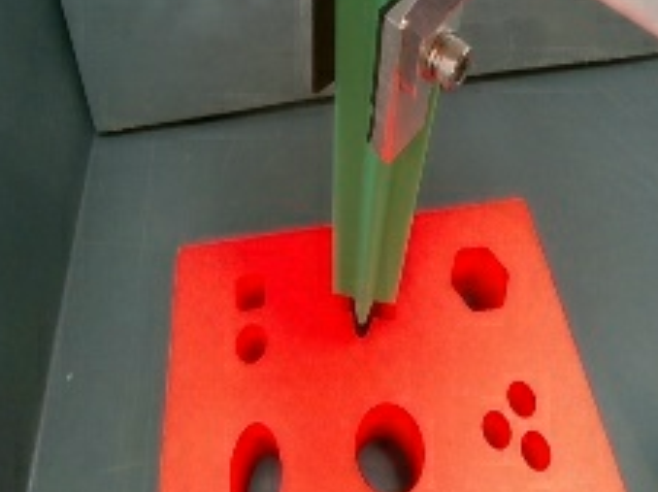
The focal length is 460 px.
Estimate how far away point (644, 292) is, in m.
0.32
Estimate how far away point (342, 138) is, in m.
0.16
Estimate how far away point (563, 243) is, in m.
0.34
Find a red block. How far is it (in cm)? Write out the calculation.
Pixel: (476, 374)
Endpoints: (170, 379), (586, 379)
Size in pixels = 586 − 170 = 416 px
Real size ≈ 22.8 cm
Depth = focal length × real size ÷ size in pixels = 460 × 22.8 ÷ 416 = 25.2 cm
